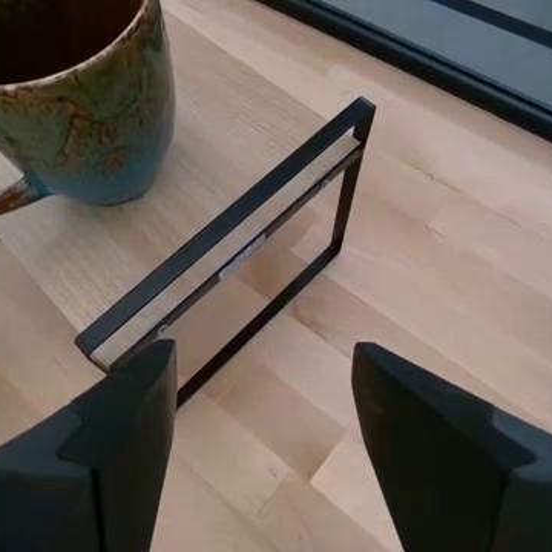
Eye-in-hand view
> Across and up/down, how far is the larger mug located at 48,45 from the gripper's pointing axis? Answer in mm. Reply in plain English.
To line the gripper up with the larger mug located at 48,45 in its own frame, it should move 102 millimetres to the left and 77 millimetres up.
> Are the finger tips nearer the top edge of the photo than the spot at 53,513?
Yes.
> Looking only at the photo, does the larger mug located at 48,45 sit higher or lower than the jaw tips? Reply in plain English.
The larger mug located at 48,45 is higher in the photo.
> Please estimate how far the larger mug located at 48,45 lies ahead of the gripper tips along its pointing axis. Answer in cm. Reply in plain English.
Moving straight along its axis, the tool tip reaches the level of the larger mug located at 48,45 after 18.2 centimetres.
